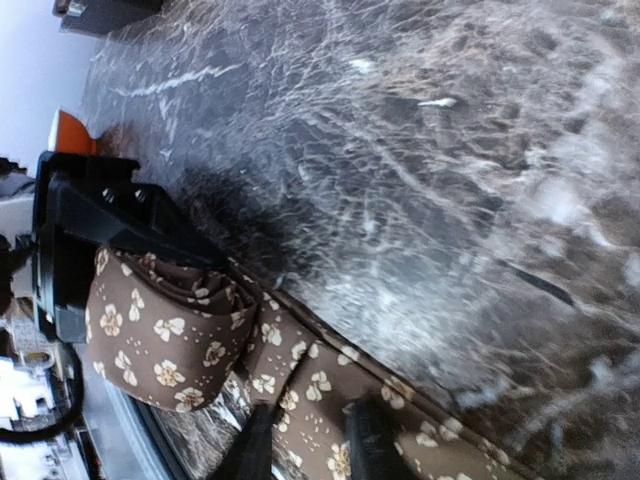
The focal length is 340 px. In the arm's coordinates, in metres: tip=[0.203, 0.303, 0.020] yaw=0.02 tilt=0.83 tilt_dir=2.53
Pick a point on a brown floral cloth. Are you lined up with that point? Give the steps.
Brown floral cloth: pixel (174, 329)
Spot straight below the gripper: (329, 405)
Offset right in the image: about -0.037 m
Offset up in the image: about 0.025 m
Image right, in the arm's axes = (cos(yaw), sin(yaw)) = (cos(0.02), sin(0.02)) = (1.000, 0.020)
Image up, in the arm's axes = (-sin(yaw), cos(yaw)) = (-0.020, 1.000)
Move = offset right * image right + offset up * image up = -0.037 * (1.000, 0.020) + 0.025 * (-0.020, 1.000) = (-0.037, 0.024) m
Target = tip + move = (0.203, 0.303) + (-0.037, 0.024) = (0.166, 0.327) m
Distance to move = sqrt((-0.037)^2 + 0.024^2) = 0.044 m
Lined up (within 0.02 m)? 0.044 >= 0.02, so no
